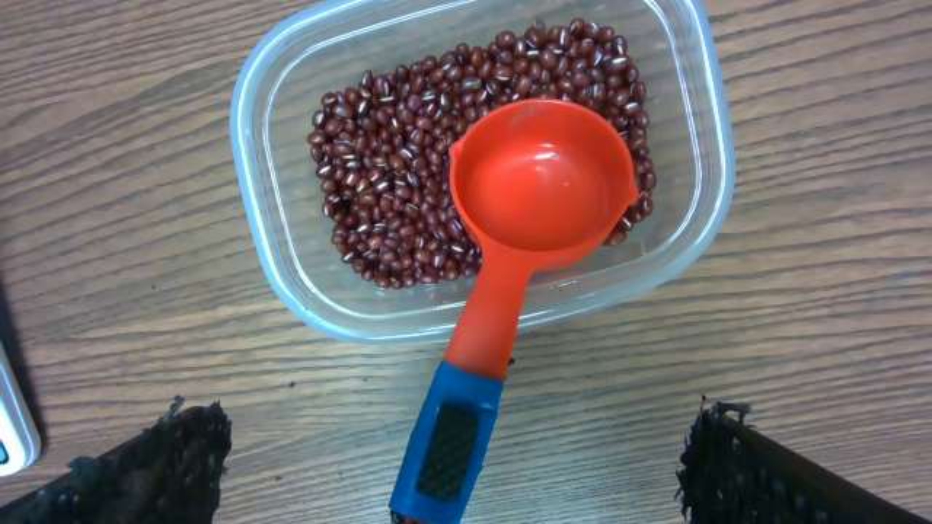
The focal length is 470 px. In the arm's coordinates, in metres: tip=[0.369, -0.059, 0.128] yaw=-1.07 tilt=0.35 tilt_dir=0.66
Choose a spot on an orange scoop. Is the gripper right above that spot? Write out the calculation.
Orange scoop: pixel (539, 181)
Where the gripper would land: (472, 358)
Error right in the image ≈ 0.023 m
Error up in the image ≈ 0.059 m
Image right, in the arm's axes = (cos(yaw), sin(yaw)) = (cos(-1.07), sin(-1.07)) = (0.480, -0.877)
Image up, in the arm's axes = (-sin(yaw), cos(yaw)) = (0.877, 0.480)
Move = error right * image right + error up * image up = 0.023 * (0.480, -0.877) + 0.059 * (0.877, 0.480) = (0.063, 0.008) m
New position = tip + move = (0.369, -0.059) + (0.063, 0.008) = (0.432, -0.051) m
Distance to move = sqrt(0.063^2 + 0.008^2) = 0.064 m
Lined up (within 0.02 m)? 0.064 >= 0.02, so no
